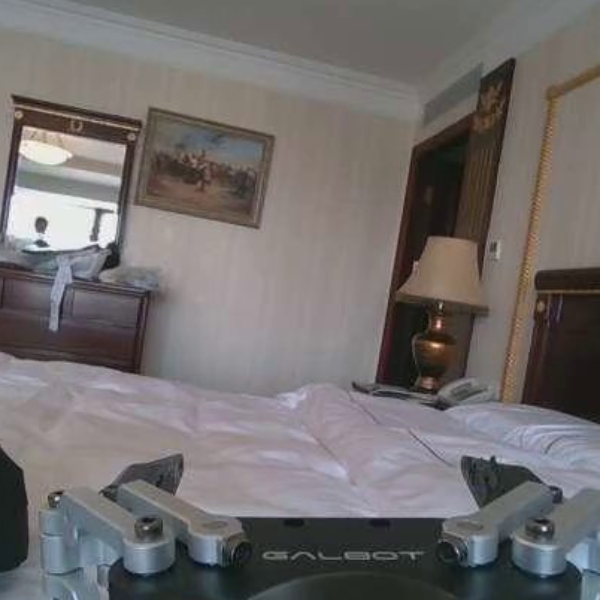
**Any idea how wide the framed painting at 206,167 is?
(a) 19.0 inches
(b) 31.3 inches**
b

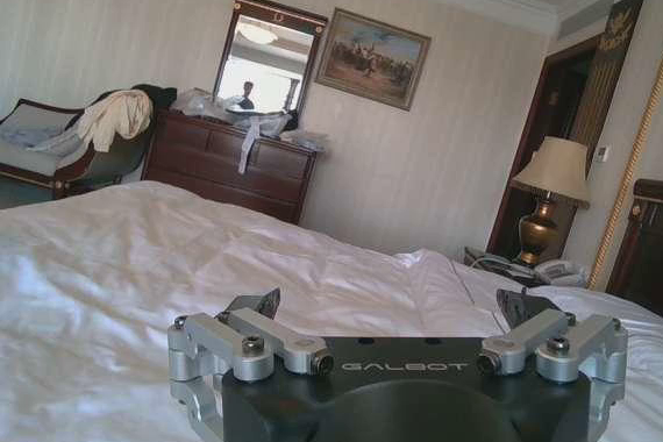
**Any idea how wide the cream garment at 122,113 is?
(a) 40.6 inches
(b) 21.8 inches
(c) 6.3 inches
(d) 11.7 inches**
d

